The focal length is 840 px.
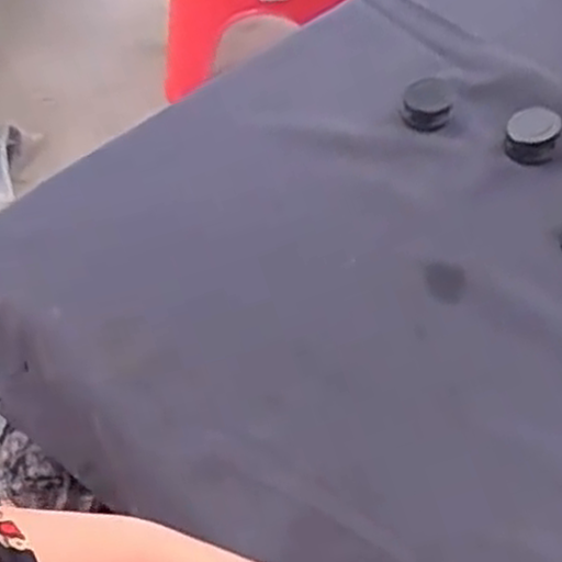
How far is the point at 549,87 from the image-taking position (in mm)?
623

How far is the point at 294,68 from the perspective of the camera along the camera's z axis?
0.642 m

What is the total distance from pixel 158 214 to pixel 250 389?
0.151 m

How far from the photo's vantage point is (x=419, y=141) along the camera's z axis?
0.617 metres

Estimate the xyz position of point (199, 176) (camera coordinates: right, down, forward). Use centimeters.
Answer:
(-5.6, -7.0, 58.0)

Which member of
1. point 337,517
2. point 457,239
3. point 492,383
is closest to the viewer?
point 337,517

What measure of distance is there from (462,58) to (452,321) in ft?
0.841

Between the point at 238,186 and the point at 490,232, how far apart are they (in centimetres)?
16.2

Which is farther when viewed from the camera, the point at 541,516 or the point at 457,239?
the point at 457,239

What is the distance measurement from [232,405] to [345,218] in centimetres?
15.7

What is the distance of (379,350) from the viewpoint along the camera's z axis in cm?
50.1

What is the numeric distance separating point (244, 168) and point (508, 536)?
0.933 feet

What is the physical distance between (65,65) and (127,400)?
991 mm

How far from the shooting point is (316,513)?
446 millimetres

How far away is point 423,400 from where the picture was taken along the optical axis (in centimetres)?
48.6

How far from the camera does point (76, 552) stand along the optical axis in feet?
1.015

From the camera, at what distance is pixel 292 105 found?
62.0 centimetres

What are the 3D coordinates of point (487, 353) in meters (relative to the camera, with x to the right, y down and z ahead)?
(0.118, 0.044, 0.509)

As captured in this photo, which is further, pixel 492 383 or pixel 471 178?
pixel 471 178

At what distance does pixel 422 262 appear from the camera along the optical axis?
0.546 metres

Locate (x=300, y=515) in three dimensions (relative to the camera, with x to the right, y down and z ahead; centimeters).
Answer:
(1.0, 12.5, 44.5)

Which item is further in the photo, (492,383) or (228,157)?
(228,157)

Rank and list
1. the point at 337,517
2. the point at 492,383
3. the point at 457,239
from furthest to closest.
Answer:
the point at 457,239
the point at 492,383
the point at 337,517
